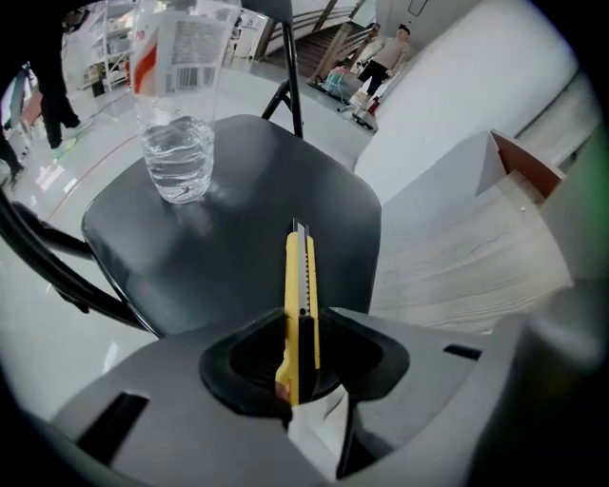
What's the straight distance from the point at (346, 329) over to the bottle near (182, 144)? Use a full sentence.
The point at (346, 329) and the bottle near (182, 144) are 6.5 inches apart.

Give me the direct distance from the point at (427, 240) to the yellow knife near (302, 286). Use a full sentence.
Measured in 3D, the distance from the point at (427, 240) to the yellow knife near (302, 286) is 14.8 inches.

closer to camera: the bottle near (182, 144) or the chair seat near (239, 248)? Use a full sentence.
Of the bottle near (182, 144) and the chair seat near (239, 248), the shallower in depth is the bottle.

